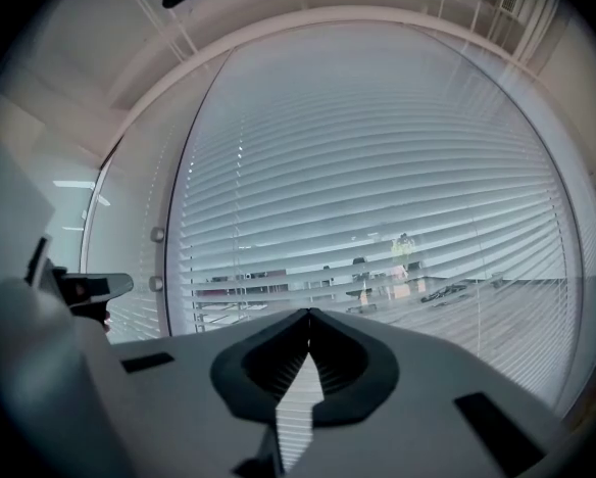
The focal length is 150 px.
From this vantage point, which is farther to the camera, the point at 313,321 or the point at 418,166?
the point at 418,166

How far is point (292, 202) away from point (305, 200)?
0.021 metres

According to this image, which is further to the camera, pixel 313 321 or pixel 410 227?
pixel 410 227

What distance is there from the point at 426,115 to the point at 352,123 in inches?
6.47

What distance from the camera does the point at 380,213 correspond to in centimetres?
20.0

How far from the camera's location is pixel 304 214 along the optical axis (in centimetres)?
22.8

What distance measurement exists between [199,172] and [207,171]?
0.028 m

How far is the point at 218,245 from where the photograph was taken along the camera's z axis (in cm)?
25.9

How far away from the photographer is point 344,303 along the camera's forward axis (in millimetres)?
196

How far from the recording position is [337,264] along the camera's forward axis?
0.204 m

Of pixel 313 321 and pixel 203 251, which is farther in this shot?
pixel 203 251

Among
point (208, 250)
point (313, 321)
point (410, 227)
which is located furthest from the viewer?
point (208, 250)

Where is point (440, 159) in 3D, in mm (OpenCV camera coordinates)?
(241, -135, 184)

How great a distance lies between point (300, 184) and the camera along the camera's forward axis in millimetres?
239

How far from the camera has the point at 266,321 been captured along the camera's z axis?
0.085 metres

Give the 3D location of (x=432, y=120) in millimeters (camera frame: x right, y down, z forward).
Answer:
(267, -240, 197)

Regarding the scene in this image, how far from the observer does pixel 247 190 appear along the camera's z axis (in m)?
0.263

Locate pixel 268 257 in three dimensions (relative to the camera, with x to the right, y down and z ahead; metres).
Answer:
(-0.044, 0.029, 0.231)

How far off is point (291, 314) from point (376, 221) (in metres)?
0.171

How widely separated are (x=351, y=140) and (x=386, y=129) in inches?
2.90

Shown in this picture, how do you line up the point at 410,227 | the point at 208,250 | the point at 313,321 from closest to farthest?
the point at 313,321
the point at 410,227
the point at 208,250

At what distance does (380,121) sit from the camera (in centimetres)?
22.5

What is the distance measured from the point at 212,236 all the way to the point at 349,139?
301 millimetres
